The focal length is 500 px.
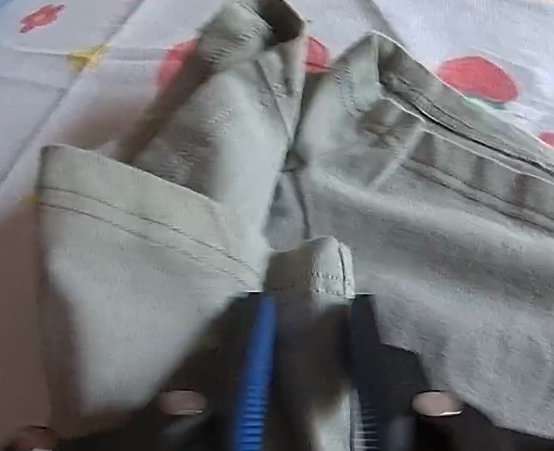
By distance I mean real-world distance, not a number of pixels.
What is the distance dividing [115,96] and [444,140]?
7.12 inches

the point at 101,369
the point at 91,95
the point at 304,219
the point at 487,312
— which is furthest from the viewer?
the point at 91,95

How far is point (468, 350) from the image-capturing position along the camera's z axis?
13.3 centimetres

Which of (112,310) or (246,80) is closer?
(112,310)

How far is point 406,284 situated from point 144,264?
0.246 feet

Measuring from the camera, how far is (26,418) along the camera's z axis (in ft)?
0.535

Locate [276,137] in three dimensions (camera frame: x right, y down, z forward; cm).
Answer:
(0.0, -3.0, 17.0)

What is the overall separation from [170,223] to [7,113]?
8.18 inches

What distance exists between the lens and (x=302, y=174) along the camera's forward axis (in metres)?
0.172

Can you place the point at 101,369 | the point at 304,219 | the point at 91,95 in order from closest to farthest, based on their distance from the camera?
the point at 101,369 → the point at 304,219 → the point at 91,95

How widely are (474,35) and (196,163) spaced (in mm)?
139

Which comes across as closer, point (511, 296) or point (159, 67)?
point (511, 296)

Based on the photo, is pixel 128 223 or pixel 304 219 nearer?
pixel 128 223

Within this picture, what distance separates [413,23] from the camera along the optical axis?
216 mm

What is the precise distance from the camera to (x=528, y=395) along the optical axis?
122mm

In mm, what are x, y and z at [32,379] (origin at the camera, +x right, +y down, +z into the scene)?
(-94, 60, 172)

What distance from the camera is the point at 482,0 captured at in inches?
8.53

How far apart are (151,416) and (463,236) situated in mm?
109

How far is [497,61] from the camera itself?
0.627 feet

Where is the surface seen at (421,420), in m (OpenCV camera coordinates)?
(0.023, 0.032, 0.075)

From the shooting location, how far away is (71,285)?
0.121 m

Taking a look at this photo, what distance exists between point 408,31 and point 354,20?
35 mm

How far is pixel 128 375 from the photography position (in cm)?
11.2
